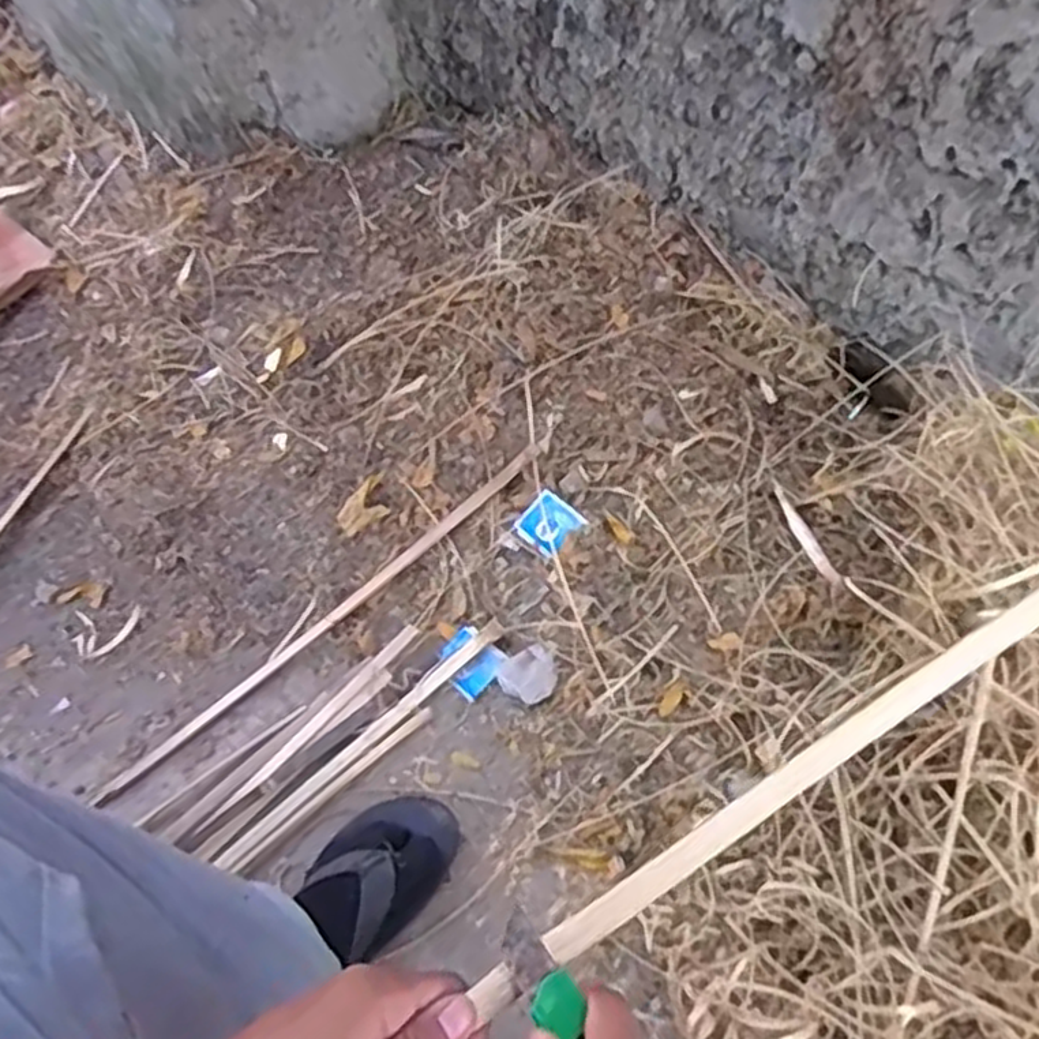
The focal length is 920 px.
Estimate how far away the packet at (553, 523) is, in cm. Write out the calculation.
Endpoints: (568, 504), (529, 547)
Physical size ≈ 6.3 cm
Apparent size = √((568 - 529)² + (547 - 504)²) = 58 px
Depth = focal length · physical size / apparent size = 920 · 6.3 / 58 = 99.9 cm
